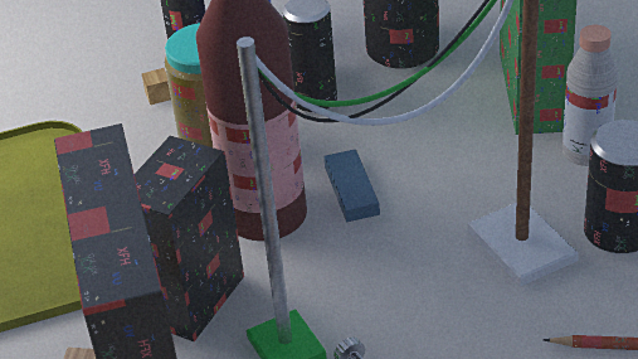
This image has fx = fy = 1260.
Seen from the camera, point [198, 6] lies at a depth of 1.52m.
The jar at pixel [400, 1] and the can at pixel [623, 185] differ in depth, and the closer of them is the can.
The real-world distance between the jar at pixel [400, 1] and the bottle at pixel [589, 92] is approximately 0.26m.
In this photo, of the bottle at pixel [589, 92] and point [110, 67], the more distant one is point [110, 67].
